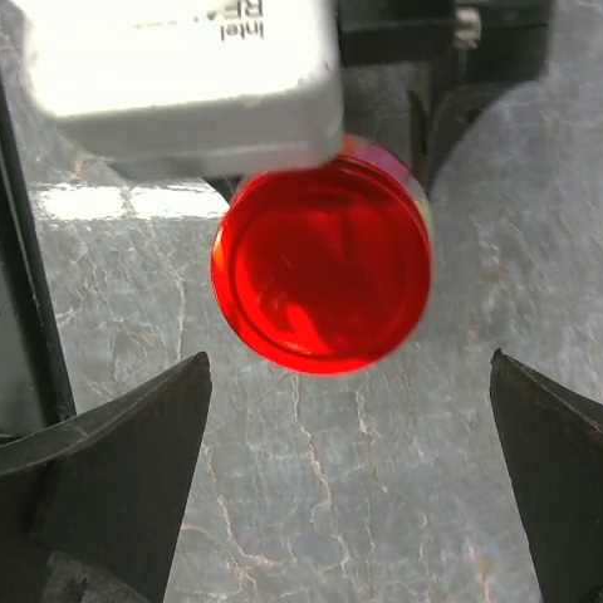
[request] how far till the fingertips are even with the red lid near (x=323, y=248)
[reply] 1.8 centimetres
